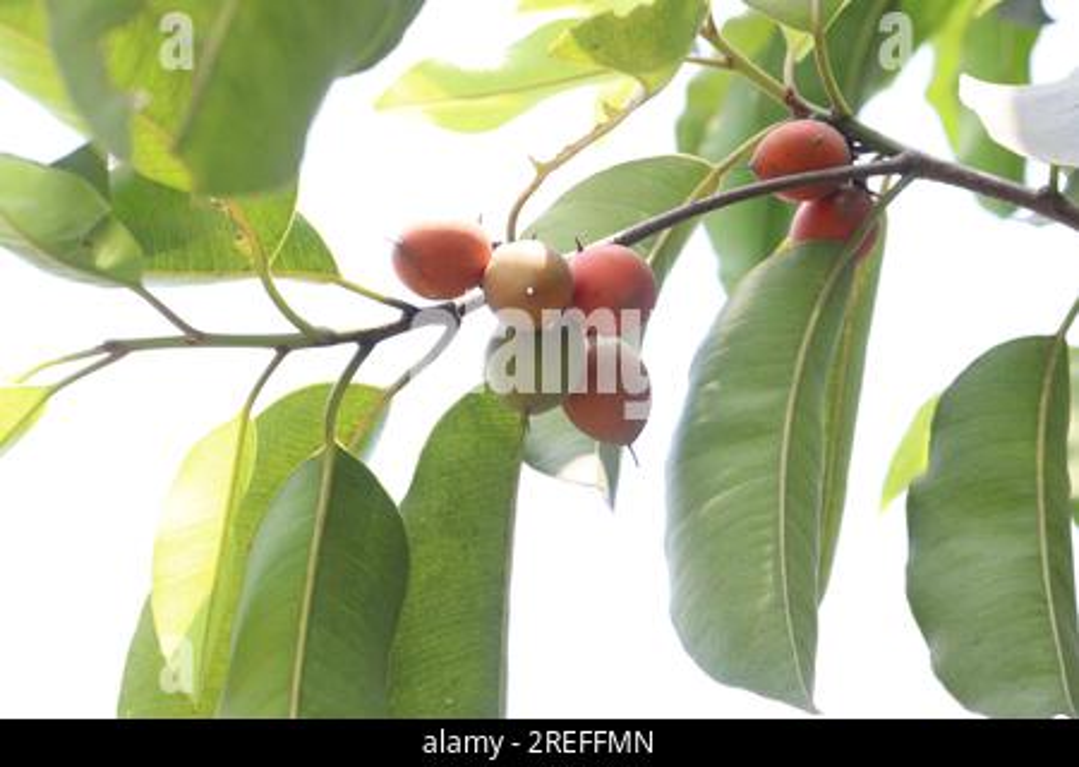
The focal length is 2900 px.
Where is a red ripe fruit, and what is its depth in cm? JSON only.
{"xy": [612, 394], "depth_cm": 67.3}
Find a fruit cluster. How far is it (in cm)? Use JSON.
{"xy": [547, 322], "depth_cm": 67.1}
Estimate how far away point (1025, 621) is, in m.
0.689
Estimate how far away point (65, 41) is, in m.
0.502
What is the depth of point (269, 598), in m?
0.662
